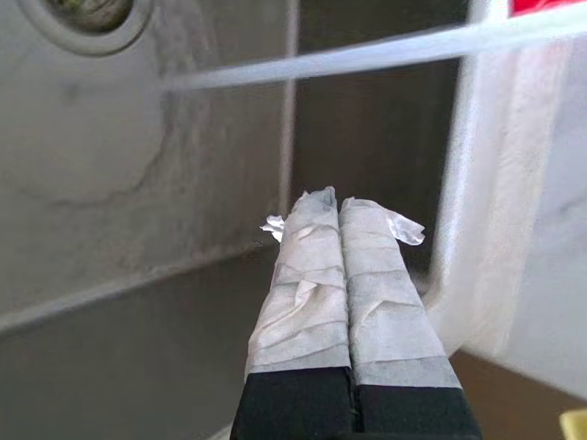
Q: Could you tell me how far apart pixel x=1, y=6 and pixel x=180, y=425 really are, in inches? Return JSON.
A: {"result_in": 11.8}
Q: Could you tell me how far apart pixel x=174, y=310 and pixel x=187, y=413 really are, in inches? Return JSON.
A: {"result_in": 4.8}
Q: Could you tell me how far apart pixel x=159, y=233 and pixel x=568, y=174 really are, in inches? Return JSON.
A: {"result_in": 17.8}
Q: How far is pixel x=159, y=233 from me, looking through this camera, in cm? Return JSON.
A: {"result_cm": 44.4}
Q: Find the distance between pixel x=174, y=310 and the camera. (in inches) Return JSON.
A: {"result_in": 16.6}
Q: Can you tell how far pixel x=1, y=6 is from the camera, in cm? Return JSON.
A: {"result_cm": 31.4}
